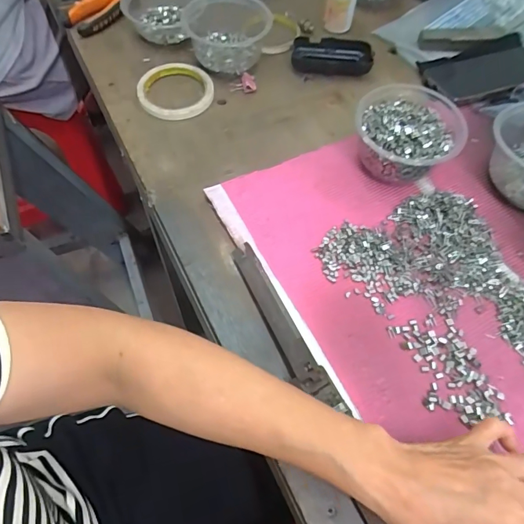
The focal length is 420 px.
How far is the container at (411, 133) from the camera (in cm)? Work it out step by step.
Edges: (356, 131), (468, 131)
Real size ~ 12.7 cm
Apparent size = 468 - 356 = 112 px
Depth = focal length * real size / apparent size = 420 * 12.7 / 112 = 47.6 cm
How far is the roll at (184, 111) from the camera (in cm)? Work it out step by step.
Edges: (136, 91), (214, 91)
Real size ~ 10.2 cm
Apparent size = 214 - 136 = 78 px
Depth = focal length * real size / apparent size = 420 * 10.2 / 78 = 54.9 cm
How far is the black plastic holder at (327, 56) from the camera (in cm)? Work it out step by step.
Edges: (291, 55), (373, 58)
Real size ~ 11.7 cm
Apparent size = sqrt((373 - 291)**2 + (58 - 55)**2) = 82 px
Depth = focal length * real size / apparent size = 420 * 11.7 / 82 = 59.9 cm
